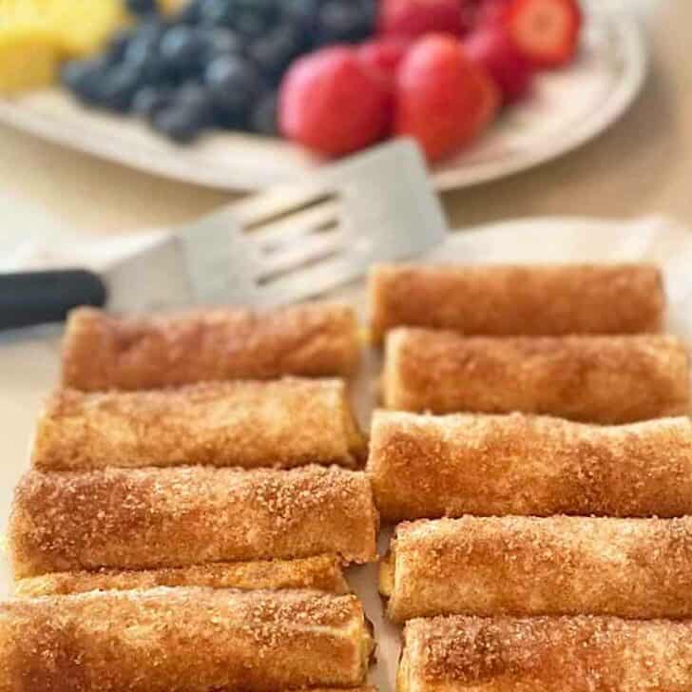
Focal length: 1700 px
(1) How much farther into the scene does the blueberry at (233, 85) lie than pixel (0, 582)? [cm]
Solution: around 13.2 cm
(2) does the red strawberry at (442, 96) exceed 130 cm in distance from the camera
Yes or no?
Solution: no
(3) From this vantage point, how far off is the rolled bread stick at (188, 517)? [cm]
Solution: around 43.7 cm
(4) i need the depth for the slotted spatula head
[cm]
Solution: around 51.8 cm
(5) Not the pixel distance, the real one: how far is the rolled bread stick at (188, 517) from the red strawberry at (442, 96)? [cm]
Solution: around 18.6 cm
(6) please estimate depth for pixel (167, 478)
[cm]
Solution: around 44.5 cm
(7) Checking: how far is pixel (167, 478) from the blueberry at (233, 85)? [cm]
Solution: around 17.7 cm
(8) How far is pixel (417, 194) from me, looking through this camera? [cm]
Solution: around 51.8 cm
